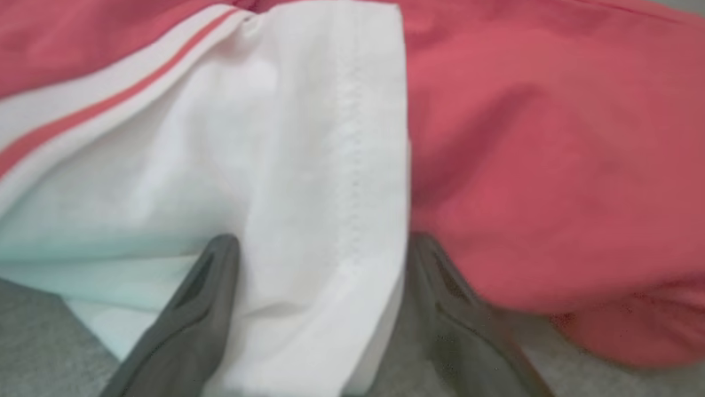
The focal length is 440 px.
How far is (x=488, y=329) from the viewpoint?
78mm

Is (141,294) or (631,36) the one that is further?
(631,36)

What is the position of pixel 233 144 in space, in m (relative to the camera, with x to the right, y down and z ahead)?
(-0.028, -0.013, 0.101)

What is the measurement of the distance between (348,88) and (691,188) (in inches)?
3.06

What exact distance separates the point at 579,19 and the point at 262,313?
140 millimetres

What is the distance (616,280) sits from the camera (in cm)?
8.5

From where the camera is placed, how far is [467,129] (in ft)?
0.348

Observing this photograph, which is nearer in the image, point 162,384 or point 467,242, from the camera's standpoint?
point 162,384

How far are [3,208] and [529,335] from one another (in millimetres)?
116

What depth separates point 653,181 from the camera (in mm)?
97

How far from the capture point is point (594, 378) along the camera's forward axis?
0.314ft

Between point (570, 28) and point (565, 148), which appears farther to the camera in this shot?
point (570, 28)

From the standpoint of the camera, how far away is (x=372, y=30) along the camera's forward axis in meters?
0.111

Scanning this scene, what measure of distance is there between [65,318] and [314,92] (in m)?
0.074

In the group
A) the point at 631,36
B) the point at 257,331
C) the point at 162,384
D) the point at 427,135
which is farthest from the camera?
the point at 631,36

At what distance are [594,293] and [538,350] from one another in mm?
20

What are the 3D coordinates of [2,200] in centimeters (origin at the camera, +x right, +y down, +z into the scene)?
(-7.1, 0.0, 8.1)

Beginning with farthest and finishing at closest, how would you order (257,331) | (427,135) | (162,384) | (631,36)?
(631,36) > (427,135) > (257,331) > (162,384)

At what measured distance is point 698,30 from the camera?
0.468 feet

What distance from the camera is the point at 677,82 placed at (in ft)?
0.415

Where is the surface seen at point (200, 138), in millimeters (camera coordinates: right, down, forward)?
(-36, -14, 99)

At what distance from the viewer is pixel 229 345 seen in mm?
86

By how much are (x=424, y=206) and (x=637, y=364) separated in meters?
0.057
